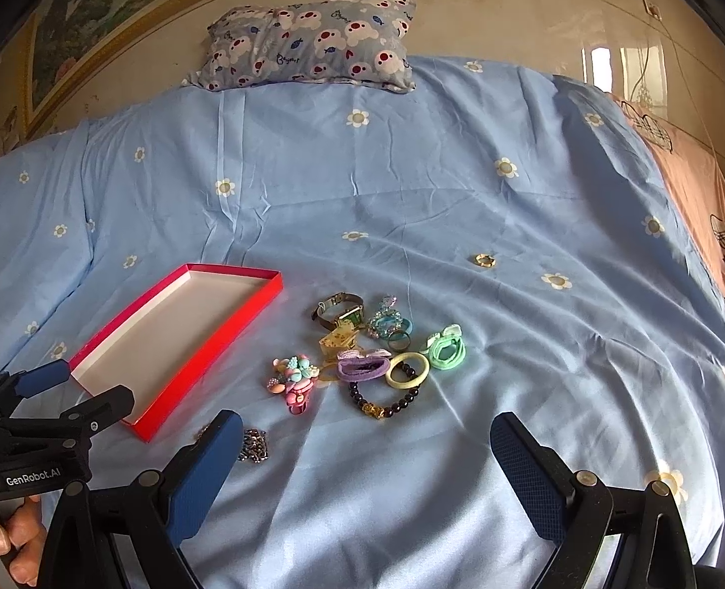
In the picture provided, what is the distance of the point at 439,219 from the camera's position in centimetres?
53.1

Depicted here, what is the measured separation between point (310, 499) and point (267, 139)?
679 millimetres

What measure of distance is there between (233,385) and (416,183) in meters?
0.484

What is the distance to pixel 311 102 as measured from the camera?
58.9 centimetres

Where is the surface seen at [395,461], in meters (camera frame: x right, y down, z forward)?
(0.022, 0.111, 0.184)

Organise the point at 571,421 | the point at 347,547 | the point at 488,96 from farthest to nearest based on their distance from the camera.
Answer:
the point at 488,96 > the point at 571,421 > the point at 347,547

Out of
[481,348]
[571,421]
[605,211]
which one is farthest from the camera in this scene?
[605,211]

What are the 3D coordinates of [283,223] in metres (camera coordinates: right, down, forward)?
(-0.159, -0.146, 0.599)

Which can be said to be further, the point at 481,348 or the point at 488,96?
the point at 488,96

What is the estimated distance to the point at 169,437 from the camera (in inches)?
8.49

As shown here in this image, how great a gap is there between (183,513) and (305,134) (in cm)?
69.1

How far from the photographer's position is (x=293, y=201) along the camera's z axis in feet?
2.014

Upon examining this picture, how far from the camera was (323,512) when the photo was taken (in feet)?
0.504

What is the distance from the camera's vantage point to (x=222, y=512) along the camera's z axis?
6.09 inches

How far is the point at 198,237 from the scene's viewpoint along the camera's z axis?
2.011 feet

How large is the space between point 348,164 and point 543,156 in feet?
1.362

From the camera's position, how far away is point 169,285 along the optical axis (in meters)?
0.449

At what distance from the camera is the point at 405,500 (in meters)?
0.158

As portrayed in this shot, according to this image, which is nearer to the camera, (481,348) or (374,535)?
(374,535)

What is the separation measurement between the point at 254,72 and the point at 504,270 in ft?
2.277

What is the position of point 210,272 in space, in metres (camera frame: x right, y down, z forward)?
(-0.254, -0.042, 0.473)

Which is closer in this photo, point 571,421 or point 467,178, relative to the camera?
point 571,421

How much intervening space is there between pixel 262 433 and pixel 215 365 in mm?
119
